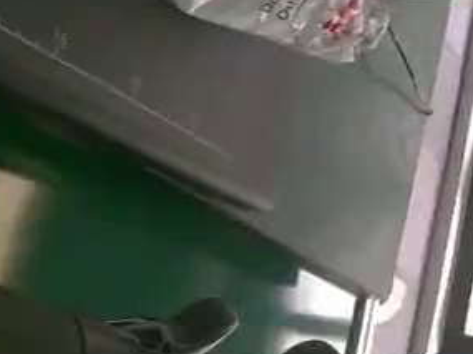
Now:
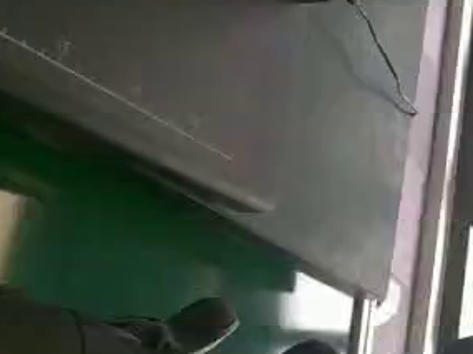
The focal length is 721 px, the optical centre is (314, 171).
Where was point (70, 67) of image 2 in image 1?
[68, 61]
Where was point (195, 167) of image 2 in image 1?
[195, 164]
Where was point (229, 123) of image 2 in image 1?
[234, 121]
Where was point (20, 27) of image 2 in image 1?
[17, 19]
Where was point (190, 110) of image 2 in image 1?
[192, 106]
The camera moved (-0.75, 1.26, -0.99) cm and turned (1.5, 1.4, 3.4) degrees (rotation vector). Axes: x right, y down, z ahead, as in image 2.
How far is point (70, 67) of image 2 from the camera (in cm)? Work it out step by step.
In image 1: (68, 61)
Lens distortion: small
With the camera's turn undone = (68, 61) rotated by (-1.5, -1.4, -3.4) degrees = (43, 95)
Disparity in y = 95 - 67 = 28 px
Pixels from centre = 95 - 171 = -76 px
Depth = (focal length * move down - pixels from centre * move ahead) / disparity = (721 * 1.26 - (-76) * (-0.99)) / 28 = (908.46 - 75.24) / 28 = 833.22 / 28 = 29.8 cm
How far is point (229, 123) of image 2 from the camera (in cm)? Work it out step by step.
In image 1: (234, 121)
Lens distortion: small
With the camera's turn undone = (234, 121) rotated by (-1.5, -1.4, -3.4) degrees = (214, 145)
Disparity in y = 145 - 123 = 22 px
Pixels from centre = 145 - 171 = -26 px
Depth = (focal length * move down - pixels from centre * move ahead) / disparity = (721 * 1.26 - (-26) * (-0.99)) / 22 = (908.46 - 25.74) / 22 = 882.72 / 22 = 40.1 cm
